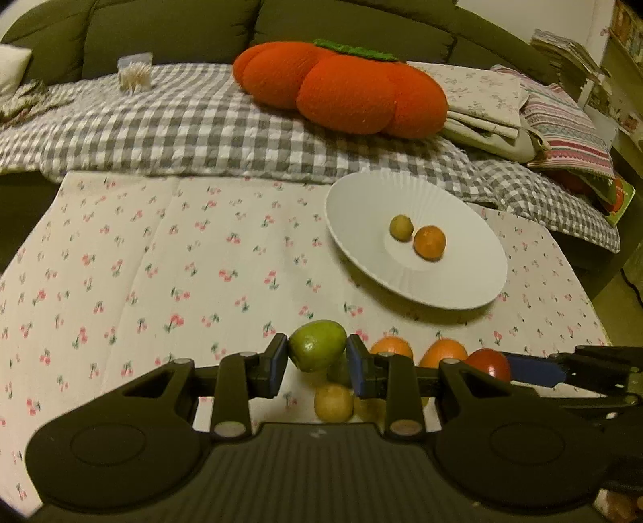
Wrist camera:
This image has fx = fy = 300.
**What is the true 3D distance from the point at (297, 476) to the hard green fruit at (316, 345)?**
10.1 cm

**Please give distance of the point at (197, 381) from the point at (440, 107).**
46.5 cm

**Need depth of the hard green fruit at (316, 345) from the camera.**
14.8 cm

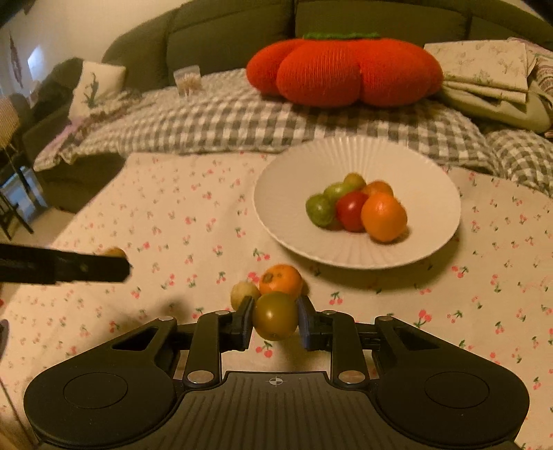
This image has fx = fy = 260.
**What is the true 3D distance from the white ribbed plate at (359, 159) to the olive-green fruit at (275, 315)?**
25.2 cm

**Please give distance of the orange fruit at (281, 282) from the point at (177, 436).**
16.2 cm

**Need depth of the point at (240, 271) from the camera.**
24.2 cm

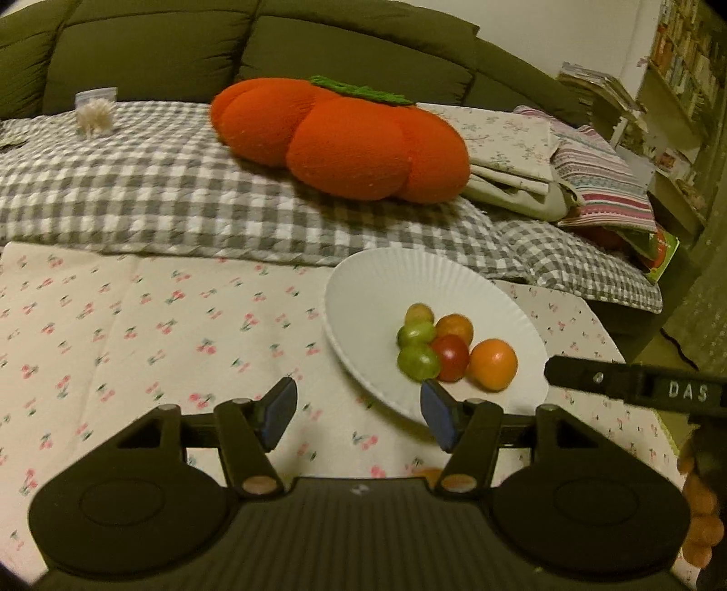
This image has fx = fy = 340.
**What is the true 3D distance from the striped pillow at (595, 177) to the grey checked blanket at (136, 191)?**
80.4 cm

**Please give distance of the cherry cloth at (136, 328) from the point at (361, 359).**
18.5 cm

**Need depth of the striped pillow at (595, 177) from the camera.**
55.7 cm

